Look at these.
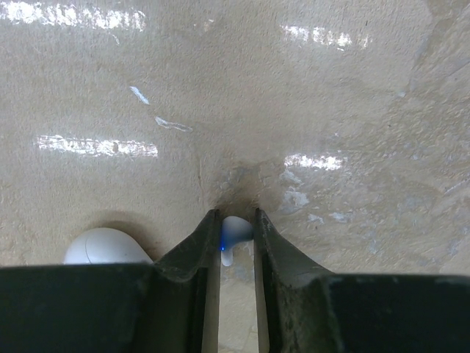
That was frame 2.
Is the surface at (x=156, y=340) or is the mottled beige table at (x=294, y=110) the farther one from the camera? The mottled beige table at (x=294, y=110) is further away.
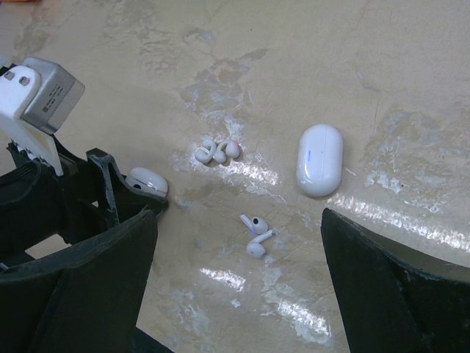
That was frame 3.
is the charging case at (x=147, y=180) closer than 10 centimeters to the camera nope
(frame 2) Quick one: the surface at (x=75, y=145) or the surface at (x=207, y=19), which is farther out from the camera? The surface at (x=75, y=145) is deeper.
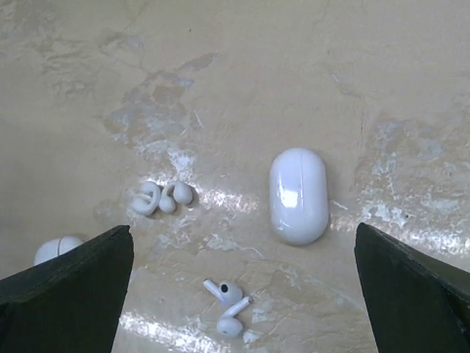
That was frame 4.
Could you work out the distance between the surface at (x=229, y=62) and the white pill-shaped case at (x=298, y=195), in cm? Best guess: 13.9 centimeters.
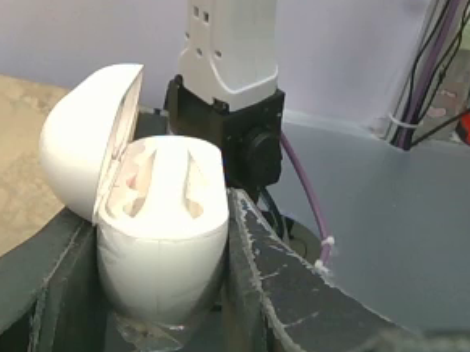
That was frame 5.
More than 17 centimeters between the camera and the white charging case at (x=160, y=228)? nope
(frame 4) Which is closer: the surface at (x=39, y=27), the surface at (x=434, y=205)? It looks like the surface at (x=434, y=205) is nearer.
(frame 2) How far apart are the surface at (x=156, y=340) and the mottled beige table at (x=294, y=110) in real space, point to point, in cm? Somewhere around 10.9 centimeters.
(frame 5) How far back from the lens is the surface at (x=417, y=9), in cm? About 75.7 centimeters from the camera.
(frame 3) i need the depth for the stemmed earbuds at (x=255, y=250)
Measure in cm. 27.0 centimeters or so.
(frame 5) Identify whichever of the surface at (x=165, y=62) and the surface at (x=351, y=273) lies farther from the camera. The surface at (x=165, y=62) sits farther back.
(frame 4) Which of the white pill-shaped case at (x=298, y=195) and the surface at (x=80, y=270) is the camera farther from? It would be the white pill-shaped case at (x=298, y=195).
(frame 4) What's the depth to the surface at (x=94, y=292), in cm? The depth is 11.2 centimeters.
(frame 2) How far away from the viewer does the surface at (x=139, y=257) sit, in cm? Roughly 14.2 centimeters from the viewpoint.
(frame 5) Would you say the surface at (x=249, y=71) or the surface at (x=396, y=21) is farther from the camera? The surface at (x=396, y=21) lies farther out.
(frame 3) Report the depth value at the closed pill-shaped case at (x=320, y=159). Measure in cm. That's 25.5 centimeters.
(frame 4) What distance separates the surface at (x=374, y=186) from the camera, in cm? 26.5 centimeters from the camera.
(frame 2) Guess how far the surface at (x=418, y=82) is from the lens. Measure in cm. About 12.3 centimeters from the camera.
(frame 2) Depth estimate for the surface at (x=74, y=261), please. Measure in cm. 13.7 centimeters.
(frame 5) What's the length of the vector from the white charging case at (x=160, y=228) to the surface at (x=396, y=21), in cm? Estimated: 71.7 centimeters.
